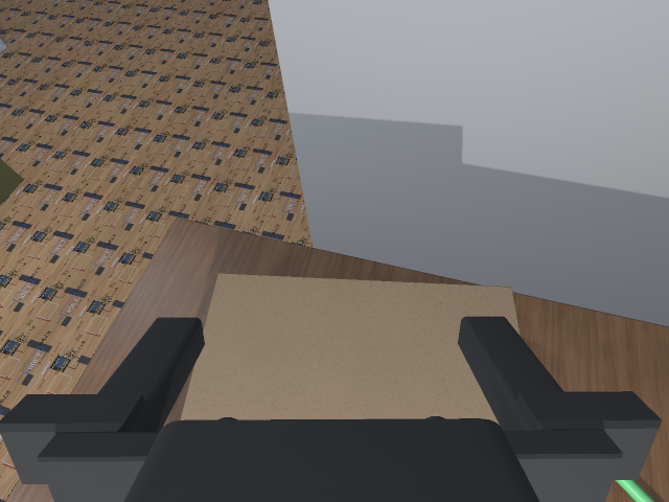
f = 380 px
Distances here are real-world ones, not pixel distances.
### Measure how far the spot at (244, 374) and the spot at (8, 203) are from each other. Roughly is fine. Reply in plain English.
Roughly 1792 millimeters in a straight line.

### Measure how far the spot at (155, 27) and the box near (339, 349) are from each other. Roughly is fine. Reply in plain English.
Roughly 2513 millimeters in a straight line.

### Measure how far the spot at (615, 364) and the spot at (370, 347) are from each other. Roughly is fine. Reply in plain English.
Roughly 222 millimeters in a straight line.

### Measure how far the spot at (305, 312) and the spot at (12, 381) are from each other. Roughly is fine. Reply in plain English.
Roughly 1343 millimeters in a straight line.

